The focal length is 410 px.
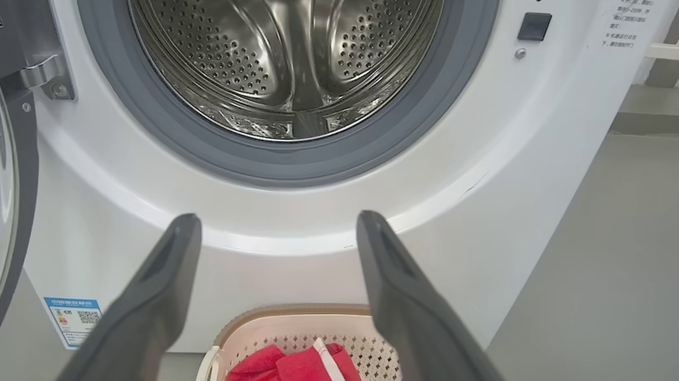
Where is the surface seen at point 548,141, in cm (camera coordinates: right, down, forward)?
(19.4, -4.6, 40.7)

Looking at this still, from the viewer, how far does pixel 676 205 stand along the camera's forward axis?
3.564 ft

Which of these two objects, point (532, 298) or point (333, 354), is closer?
point (333, 354)

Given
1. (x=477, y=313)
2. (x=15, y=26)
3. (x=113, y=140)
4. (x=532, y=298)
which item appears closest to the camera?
(x=15, y=26)

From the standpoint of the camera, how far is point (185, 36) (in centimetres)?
66.7

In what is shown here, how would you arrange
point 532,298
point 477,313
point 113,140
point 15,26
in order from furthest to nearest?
1. point 532,298
2. point 477,313
3. point 113,140
4. point 15,26

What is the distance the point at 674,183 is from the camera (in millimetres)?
1175

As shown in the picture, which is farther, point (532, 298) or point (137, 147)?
point (532, 298)

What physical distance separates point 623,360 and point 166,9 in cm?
92.7

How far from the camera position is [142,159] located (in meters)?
0.38

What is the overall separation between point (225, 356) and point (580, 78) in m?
0.45

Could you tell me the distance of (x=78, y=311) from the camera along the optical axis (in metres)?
0.48

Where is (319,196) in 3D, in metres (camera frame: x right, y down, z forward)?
(-0.021, 0.007, 0.437)

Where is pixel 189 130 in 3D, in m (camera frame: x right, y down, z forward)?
(-0.146, -0.058, 0.380)

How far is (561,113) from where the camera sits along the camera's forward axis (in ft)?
1.28

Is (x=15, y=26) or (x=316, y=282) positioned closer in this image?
(x=15, y=26)

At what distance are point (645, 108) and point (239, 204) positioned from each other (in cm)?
151.2

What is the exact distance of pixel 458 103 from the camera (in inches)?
15.60

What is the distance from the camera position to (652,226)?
39.28 inches

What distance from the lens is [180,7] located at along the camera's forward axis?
64.1cm

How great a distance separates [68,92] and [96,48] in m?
0.05

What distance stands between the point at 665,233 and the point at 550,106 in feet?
2.68

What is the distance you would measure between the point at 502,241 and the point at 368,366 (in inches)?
9.31
